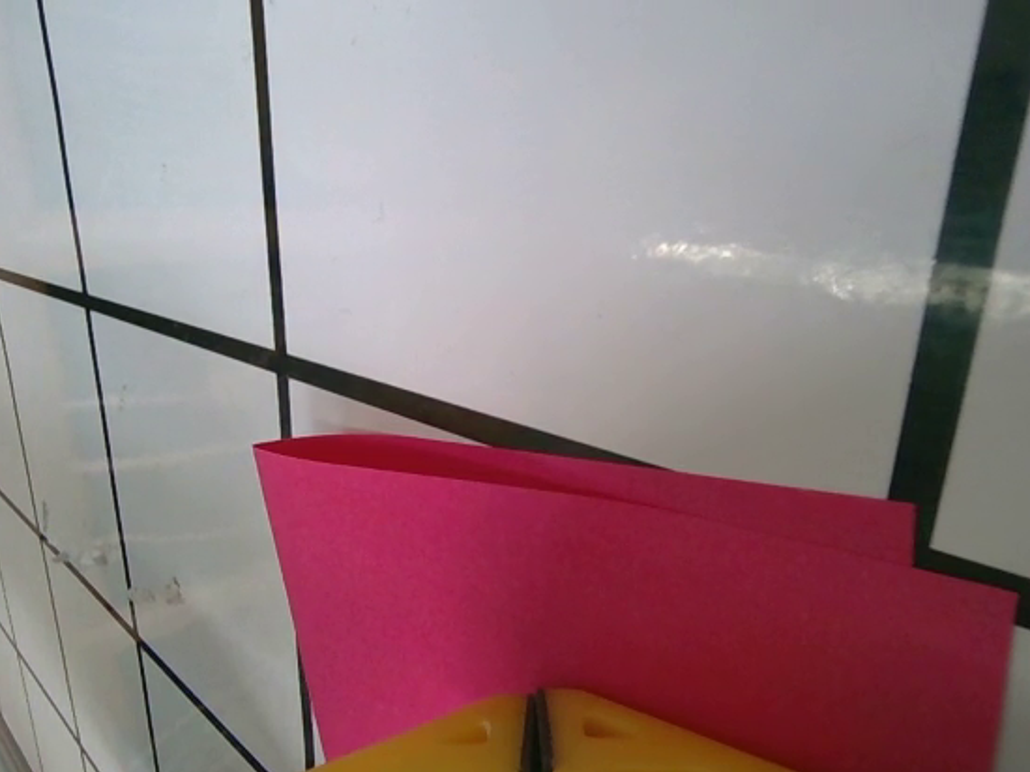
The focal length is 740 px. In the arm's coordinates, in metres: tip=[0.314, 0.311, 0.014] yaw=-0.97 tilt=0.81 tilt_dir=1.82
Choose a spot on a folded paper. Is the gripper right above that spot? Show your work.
Folded paper: at (635, 583)
Where the gripper would land: (555, 720)
Offset right in the image ≈ 0.014 m
Offset up in the image ≈ 0.023 m
Image right, in the arm's axes = (cos(yaw), sin(yaw)) = (cos(-0.97), sin(-0.97)) = (0.565, -0.825)
Image up, in the arm's axes = (-sin(yaw), cos(yaw)) = (0.825, 0.565)
Move = offset right · image right + offset up · image up = 0.014 · (0.565, -0.825) + 0.023 · (0.825, 0.565) = (0.027, 0.001) m
Goal = tip + move = (0.314, 0.311) + (0.027, 0.001) = (0.341, 0.312) m
Distance to move = √(0.027² + 0.001²) = 0.027 m
Lined up (within 0.02 m)? 0.027 ≥ 0.02, so no
